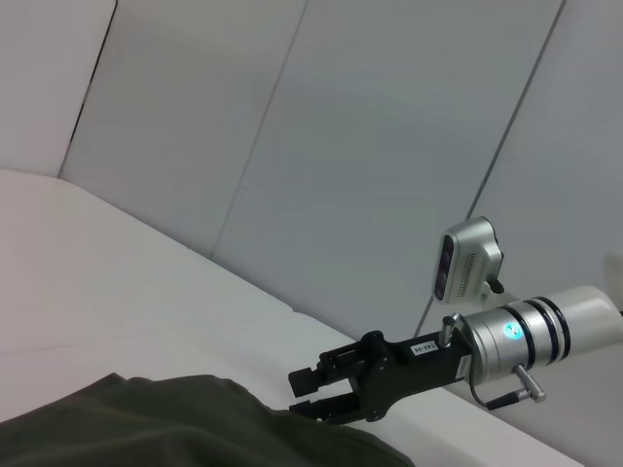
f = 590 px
(1) Camera-to-shirt seen at (x=147, y=423) range?
Solution: 0.47 meters
(2) camera to the spot at pixel (x=271, y=263) longer than camera to the spot at pixel (x=568, y=119)?
Solution: yes
(3) So how far away from us is the spot at pixel (x=262, y=30) in this picture?
Solution: 1.03 meters
(4) Which is farther from the spot the photo was taken from, the spot at pixel (x=112, y=331) or the spot at pixel (x=350, y=274)?
Solution: the spot at pixel (x=350, y=274)
